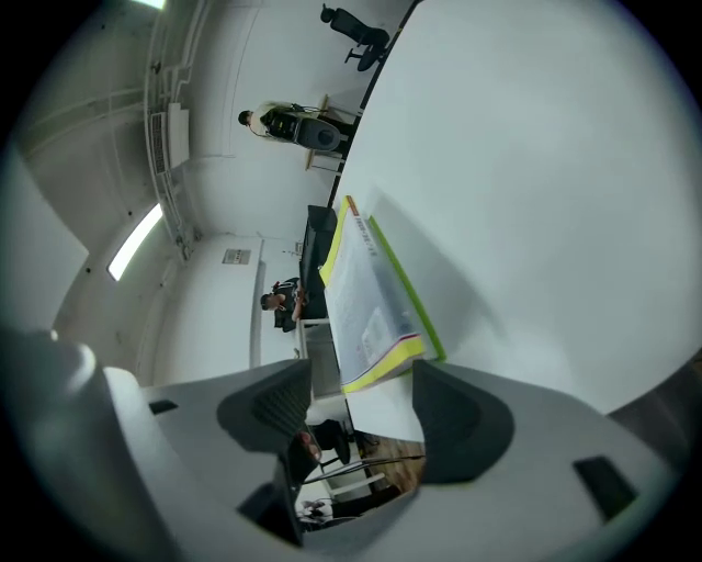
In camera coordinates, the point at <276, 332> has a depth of 101 in.
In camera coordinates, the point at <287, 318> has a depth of 85 in.
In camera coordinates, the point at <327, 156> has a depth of 101 in.
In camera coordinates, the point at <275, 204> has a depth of 121 in.
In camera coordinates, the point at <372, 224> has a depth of 11 in.
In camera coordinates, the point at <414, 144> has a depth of 7 in.
